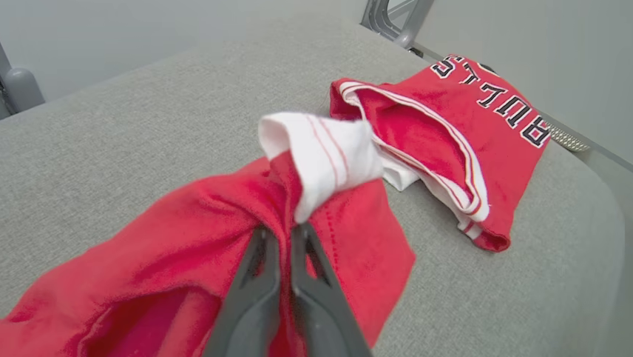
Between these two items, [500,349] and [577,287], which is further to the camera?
[577,287]

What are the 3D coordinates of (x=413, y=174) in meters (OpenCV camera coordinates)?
(0.085, -0.003, 0.324)

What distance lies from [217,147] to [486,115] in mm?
267

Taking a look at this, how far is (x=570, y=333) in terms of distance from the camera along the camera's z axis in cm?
28.4

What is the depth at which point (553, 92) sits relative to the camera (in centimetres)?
83.9

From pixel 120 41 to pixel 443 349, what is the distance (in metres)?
0.67

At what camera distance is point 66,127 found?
29.6cm

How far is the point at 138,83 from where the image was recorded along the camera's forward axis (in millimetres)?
357

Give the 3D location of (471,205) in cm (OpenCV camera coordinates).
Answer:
(12.3, 2.2, 29.4)

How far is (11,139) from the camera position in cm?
27.5

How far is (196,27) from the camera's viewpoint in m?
0.73

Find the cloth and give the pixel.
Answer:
[145, 248]

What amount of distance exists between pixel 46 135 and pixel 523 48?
3.021ft

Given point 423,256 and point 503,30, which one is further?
point 503,30

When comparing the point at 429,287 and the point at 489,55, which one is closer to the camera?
the point at 429,287

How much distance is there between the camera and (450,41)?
3.127ft

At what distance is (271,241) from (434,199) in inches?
10.11

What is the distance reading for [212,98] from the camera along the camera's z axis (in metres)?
0.36
